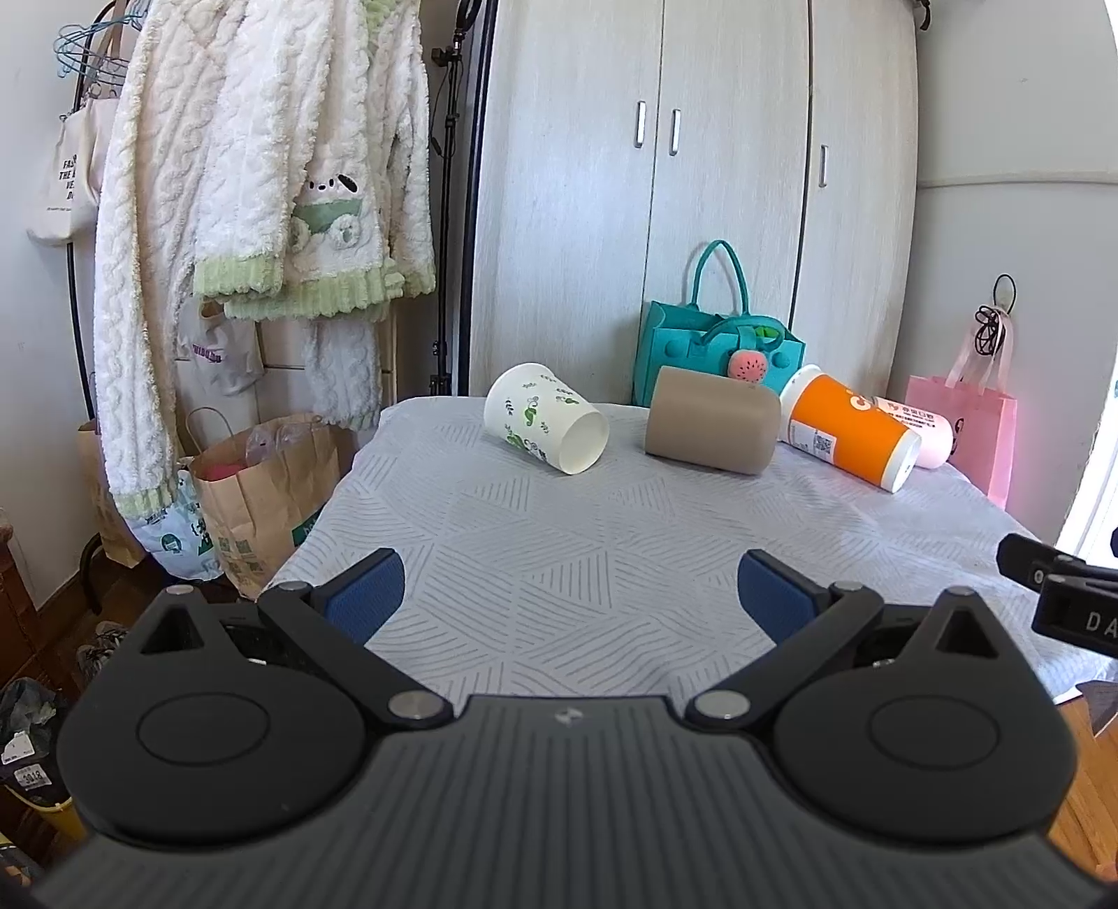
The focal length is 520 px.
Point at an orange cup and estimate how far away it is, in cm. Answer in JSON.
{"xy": [848, 441], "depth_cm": 41.8}
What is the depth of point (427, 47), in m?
1.009
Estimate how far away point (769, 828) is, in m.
0.036
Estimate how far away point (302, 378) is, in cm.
113.3
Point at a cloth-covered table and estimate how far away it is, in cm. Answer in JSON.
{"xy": [628, 560], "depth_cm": 29.3}
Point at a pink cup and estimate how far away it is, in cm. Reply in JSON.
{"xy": [933, 440], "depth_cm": 44.3}
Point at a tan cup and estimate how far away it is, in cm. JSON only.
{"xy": [710, 431], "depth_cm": 39.6}
